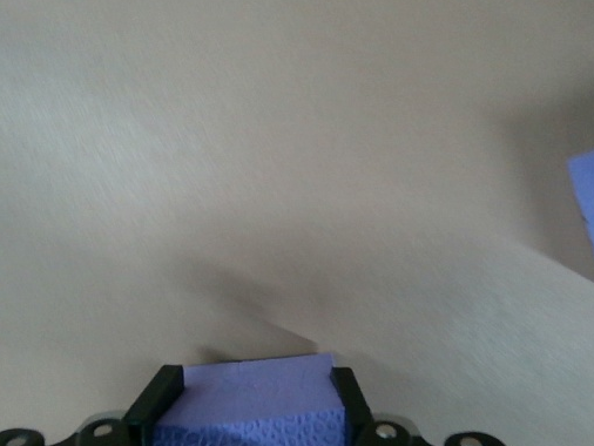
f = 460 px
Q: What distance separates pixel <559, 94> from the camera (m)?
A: 0.199 meters
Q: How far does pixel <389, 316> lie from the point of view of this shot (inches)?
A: 7.6 inches
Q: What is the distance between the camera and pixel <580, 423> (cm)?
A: 20.1 centimeters
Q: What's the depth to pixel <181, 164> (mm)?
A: 184 millimeters
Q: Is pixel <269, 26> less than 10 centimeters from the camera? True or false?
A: False
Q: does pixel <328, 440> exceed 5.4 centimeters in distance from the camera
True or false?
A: True
